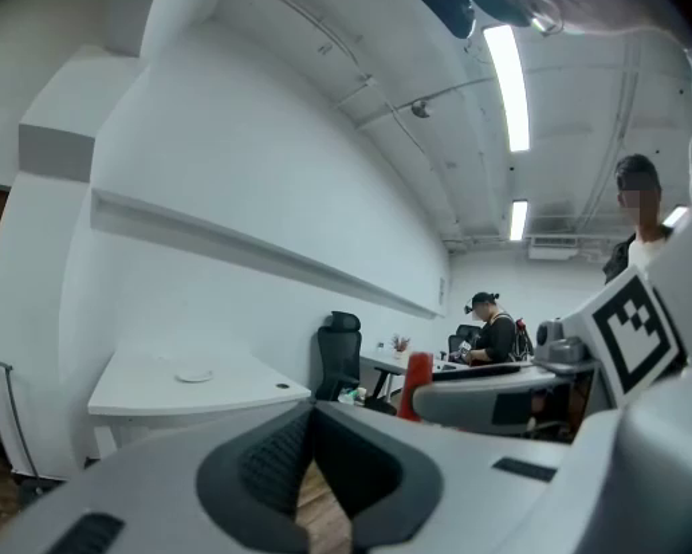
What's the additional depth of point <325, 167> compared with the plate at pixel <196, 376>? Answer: The camera's distance to point <325, 167> is greater than its distance to the plate at pixel <196, 376> by 93.6cm.
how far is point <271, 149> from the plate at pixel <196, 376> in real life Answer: In the real scene, the plate at pixel <196, 376> and point <271, 149> are separated by 137.1cm, point to point.
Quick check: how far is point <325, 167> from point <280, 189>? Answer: The actual distance between point <325, 167> and point <280, 189> is close to 52.7cm.
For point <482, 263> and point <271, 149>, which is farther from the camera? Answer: As for point <482, 263> and point <271, 149>, the farther away is point <482, 263>.
